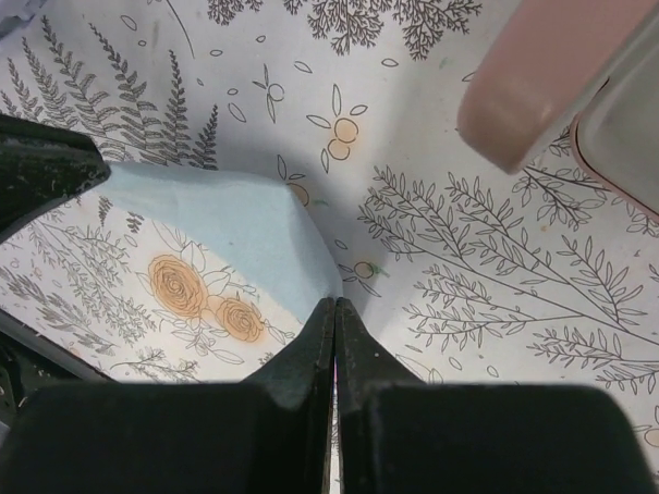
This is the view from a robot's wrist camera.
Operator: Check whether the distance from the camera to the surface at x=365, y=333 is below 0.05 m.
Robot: No
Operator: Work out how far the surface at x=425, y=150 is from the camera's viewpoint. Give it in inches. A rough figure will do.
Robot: 6
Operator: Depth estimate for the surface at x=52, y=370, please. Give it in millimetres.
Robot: 338
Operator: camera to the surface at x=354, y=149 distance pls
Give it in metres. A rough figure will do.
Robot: 0.16
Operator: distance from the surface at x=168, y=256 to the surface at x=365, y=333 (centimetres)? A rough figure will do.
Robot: 16
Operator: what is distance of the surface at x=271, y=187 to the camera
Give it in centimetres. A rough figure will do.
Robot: 18
